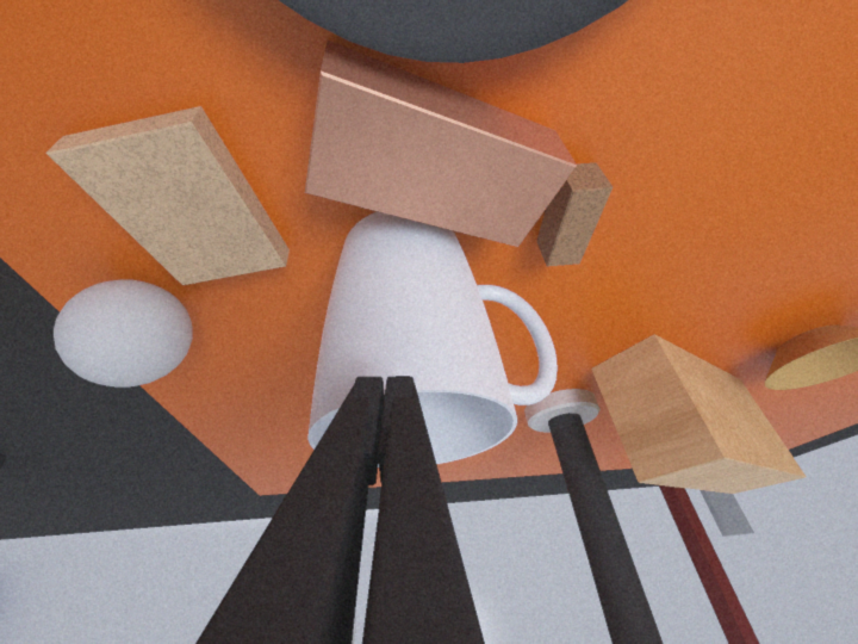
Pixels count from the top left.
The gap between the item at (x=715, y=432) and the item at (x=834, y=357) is 2.3 cm.
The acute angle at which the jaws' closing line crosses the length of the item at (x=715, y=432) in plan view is 34°.
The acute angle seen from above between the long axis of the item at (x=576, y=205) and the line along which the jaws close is 88°.
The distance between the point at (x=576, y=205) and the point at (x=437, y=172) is 8.1 cm.
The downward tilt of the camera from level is 37°.
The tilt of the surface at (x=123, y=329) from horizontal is 62°.
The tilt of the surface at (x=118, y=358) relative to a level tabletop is 34°.
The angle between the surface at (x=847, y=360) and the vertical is 43°.
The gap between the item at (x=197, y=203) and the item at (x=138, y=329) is 1.4 cm.
